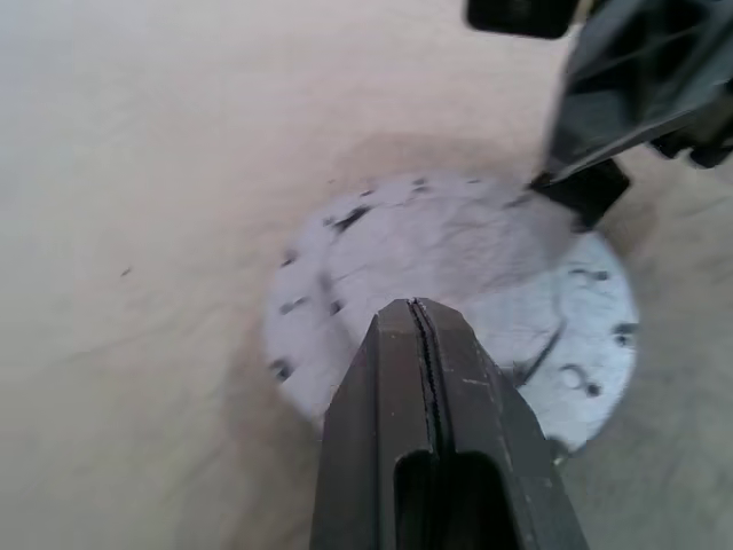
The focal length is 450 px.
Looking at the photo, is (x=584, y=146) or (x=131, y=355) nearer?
(x=584, y=146)

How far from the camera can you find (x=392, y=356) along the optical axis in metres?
0.071

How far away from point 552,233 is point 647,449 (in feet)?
0.208

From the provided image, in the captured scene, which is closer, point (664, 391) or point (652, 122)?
point (652, 122)

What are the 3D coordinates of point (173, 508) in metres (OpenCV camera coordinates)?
(-0.049, 0.061, 0.118)

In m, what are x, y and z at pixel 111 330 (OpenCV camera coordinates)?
(-0.087, 0.019, 0.158)

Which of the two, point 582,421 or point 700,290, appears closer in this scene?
point 582,421

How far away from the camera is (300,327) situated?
0.115 metres

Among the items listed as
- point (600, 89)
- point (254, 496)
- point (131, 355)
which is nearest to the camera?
point (600, 89)

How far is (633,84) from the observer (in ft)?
0.282

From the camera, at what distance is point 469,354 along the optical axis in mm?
72

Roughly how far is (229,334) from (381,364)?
97mm

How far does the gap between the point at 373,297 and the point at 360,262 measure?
0.48 inches

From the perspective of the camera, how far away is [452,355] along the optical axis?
0.071 m

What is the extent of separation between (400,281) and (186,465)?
78mm

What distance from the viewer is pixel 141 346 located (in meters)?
0.152

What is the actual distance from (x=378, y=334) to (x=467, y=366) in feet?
0.050

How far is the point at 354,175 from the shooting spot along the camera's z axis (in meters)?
0.208

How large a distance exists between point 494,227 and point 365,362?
7.8 centimetres

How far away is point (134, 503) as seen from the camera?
0.391 ft

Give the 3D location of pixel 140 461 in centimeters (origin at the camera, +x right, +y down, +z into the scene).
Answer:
(-6.2, 5.2, 12.7)

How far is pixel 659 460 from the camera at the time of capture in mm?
116

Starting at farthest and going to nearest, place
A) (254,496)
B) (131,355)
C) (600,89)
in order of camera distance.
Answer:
(131,355)
(254,496)
(600,89)
